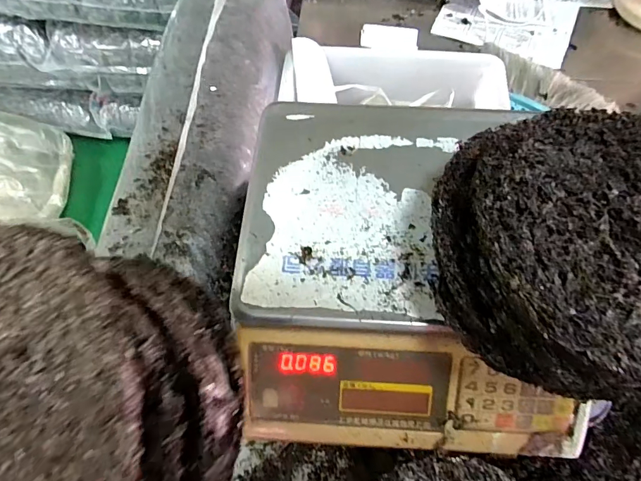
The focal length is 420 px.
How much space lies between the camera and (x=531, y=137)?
303mm

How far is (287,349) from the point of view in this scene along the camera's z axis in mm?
386

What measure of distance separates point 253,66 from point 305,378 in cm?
48.3

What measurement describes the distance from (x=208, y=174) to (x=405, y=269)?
0.308 metres

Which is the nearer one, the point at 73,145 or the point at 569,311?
the point at 569,311

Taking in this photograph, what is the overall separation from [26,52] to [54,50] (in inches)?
2.76

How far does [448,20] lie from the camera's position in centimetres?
87.9

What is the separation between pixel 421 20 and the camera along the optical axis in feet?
2.911

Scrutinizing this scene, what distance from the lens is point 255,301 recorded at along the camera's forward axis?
36.2cm

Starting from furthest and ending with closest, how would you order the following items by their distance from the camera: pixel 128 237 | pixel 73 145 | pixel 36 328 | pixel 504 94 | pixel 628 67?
pixel 73 145 > pixel 628 67 > pixel 504 94 > pixel 128 237 > pixel 36 328

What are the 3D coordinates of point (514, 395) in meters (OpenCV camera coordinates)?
(0.175, 0.140, 0.370)

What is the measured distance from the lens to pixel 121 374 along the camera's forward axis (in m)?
0.195

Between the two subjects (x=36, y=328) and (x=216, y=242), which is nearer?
(x=36, y=328)

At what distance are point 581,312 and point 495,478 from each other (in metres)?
0.212

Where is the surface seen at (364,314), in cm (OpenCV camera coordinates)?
(3.7, 6.2, 35.1)

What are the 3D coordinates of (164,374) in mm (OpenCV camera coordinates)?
(-77, 66, 215)

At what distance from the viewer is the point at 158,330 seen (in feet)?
0.732

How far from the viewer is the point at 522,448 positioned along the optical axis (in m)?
0.382

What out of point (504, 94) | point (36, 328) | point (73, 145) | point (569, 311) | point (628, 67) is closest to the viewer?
point (36, 328)

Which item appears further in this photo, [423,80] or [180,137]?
[423,80]

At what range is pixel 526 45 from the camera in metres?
0.834

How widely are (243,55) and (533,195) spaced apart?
1.698ft
